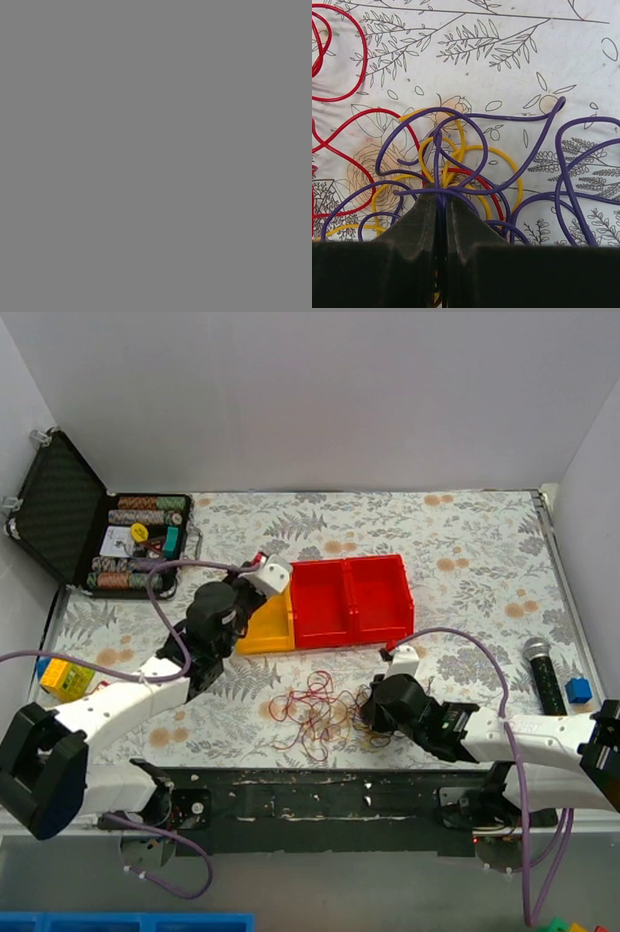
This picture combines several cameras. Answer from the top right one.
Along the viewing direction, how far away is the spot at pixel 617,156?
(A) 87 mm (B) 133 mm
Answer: B
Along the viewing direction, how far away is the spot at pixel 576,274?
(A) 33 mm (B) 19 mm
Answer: A
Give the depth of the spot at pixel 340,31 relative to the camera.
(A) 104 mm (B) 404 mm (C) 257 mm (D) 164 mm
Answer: D
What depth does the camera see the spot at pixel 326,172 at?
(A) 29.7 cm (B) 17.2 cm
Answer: B
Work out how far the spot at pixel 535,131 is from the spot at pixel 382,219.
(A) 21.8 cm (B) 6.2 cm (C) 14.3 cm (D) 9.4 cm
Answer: D
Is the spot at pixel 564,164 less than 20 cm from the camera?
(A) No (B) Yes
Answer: B
